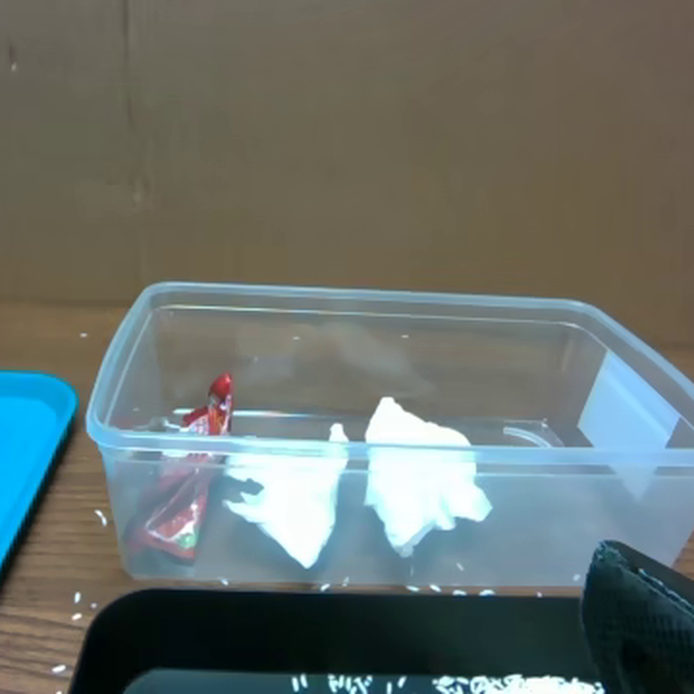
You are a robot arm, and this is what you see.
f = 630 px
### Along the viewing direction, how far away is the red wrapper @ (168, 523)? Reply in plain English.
Seen from the camera, the red wrapper @ (168, 523) lies at a depth of 30.1 cm.

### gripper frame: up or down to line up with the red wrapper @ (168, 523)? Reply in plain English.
To aim directly at the red wrapper @ (168, 523), the end effector must shift, in its own frame, down.

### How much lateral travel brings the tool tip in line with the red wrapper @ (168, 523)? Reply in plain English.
The lateral offset of the red wrapper @ (168, 523) from the gripper fingertips is 5.5 cm to the left.

